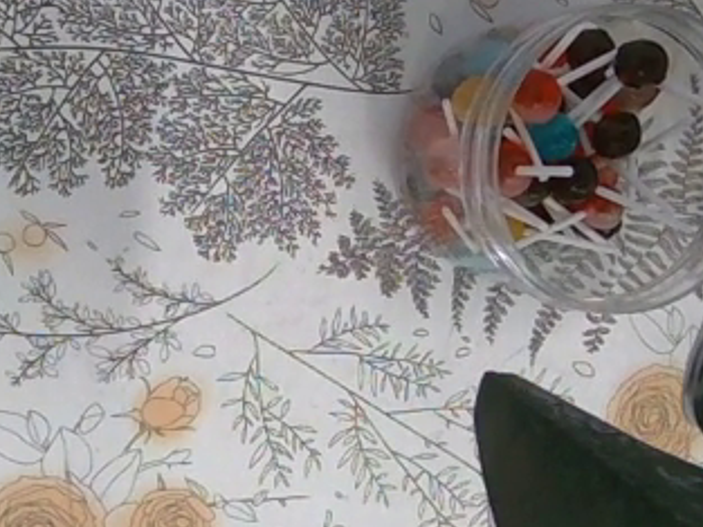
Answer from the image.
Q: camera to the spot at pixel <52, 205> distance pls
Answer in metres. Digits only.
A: 0.272
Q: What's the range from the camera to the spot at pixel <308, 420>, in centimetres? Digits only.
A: 31.2
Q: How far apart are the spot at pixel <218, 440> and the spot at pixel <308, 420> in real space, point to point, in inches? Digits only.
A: 1.2
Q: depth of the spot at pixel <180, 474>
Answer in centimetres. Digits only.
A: 29.9
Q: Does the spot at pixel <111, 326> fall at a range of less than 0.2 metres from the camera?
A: No
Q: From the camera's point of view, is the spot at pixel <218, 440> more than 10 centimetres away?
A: Yes
